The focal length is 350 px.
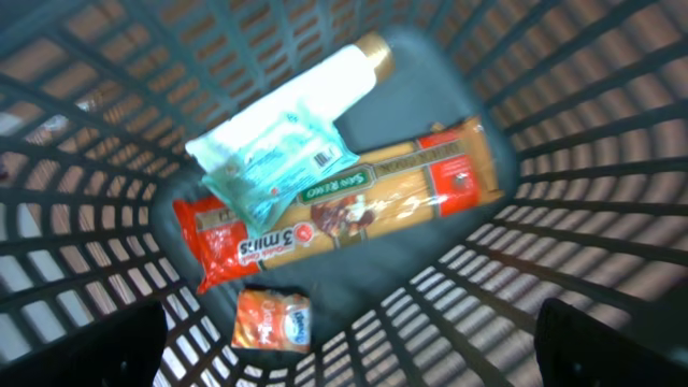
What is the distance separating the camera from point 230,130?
33.0 centimetres

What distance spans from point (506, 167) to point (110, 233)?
0.385m

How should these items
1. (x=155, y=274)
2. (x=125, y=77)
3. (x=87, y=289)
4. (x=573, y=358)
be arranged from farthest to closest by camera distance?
(x=155, y=274)
(x=87, y=289)
(x=125, y=77)
(x=573, y=358)

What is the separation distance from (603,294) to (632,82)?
0.439 ft

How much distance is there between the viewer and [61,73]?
0.172 metres

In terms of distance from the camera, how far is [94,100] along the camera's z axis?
0.658 feet

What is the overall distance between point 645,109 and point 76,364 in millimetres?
305

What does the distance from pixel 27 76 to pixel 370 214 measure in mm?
258

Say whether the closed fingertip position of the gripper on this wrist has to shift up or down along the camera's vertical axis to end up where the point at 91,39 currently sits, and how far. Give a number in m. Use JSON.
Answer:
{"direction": "up", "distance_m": 0.109}

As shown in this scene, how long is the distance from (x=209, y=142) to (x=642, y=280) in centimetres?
34.1

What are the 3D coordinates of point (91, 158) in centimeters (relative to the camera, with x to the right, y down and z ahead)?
(-17.8, -2.5, 24.3)

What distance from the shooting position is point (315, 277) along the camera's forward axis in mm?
366

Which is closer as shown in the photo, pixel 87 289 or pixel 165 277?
pixel 87 289

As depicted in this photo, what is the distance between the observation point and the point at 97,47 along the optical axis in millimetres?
172

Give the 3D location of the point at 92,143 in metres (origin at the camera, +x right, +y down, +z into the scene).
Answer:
(-0.169, -0.034, 0.231)

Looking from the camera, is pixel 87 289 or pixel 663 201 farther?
pixel 87 289

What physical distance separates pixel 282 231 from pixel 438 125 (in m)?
0.199

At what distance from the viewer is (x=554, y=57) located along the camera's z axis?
0.809 ft

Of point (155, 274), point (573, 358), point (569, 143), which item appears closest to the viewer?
point (573, 358)

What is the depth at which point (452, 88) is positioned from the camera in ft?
1.219

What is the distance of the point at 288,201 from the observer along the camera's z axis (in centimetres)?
33.1

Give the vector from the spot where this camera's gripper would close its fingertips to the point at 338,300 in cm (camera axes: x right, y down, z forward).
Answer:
(-0.7, 7.7, 27.1)

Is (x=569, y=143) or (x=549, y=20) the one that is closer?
(x=549, y=20)

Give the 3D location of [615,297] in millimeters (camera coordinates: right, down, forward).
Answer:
(161, 61, 206)

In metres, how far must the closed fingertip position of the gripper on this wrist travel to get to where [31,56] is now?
0.181

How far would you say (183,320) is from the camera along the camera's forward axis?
0.316 metres

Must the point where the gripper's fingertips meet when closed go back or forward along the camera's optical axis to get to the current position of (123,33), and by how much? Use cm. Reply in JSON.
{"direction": "forward", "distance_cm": 7.8}
